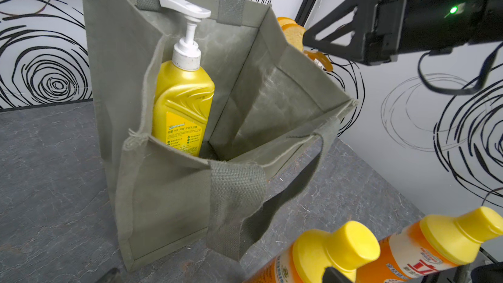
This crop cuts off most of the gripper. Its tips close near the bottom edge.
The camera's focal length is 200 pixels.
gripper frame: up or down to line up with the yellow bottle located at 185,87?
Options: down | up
up

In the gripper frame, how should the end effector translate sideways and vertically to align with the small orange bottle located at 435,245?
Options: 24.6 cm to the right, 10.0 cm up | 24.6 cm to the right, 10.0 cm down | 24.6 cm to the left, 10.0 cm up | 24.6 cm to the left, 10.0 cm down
24.6 cm to the right, 10.0 cm down

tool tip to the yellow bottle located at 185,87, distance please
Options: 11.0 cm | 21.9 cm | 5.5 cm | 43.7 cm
21.9 cm

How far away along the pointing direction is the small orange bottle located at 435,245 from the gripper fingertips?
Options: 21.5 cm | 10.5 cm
10.5 cm

